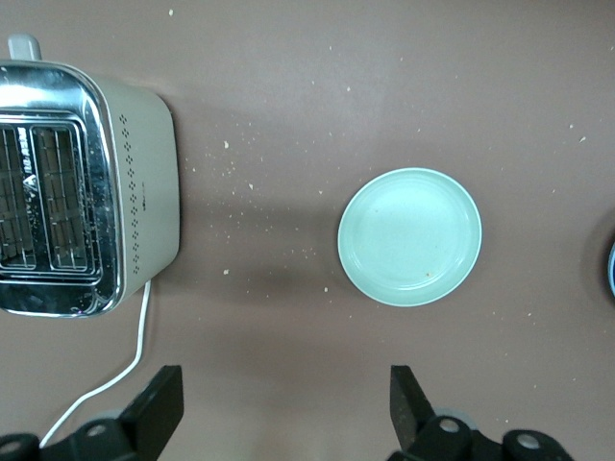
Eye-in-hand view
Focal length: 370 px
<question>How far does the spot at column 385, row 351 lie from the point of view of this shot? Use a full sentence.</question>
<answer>The camera is separated from the spot at column 385, row 351 by 585 millimeters.</answer>
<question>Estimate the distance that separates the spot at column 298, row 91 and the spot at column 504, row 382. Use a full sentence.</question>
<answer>From the spot at column 298, row 91 to the spot at column 504, row 382 it is 550 millimeters.</answer>
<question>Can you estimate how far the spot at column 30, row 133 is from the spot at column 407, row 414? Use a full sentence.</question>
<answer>The distance of the spot at column 407, row 414 from the spot at column 30, row 133 is about 390 millimeters.</answer>
